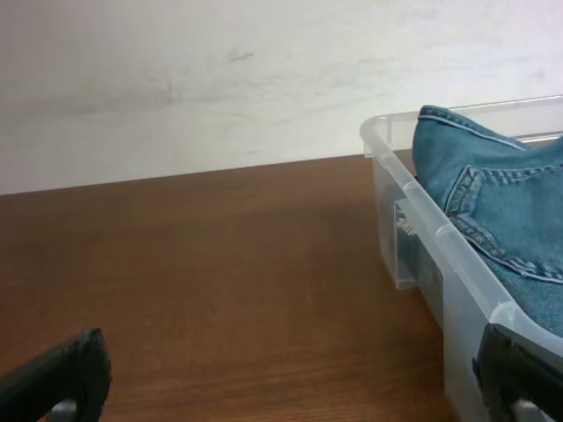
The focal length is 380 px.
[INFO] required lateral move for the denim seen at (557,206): right
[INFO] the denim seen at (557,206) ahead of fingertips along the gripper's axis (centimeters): 16
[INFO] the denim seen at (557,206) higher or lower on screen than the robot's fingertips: higher
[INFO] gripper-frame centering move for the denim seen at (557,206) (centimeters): right by 18 / down by 4
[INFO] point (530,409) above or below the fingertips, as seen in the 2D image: below
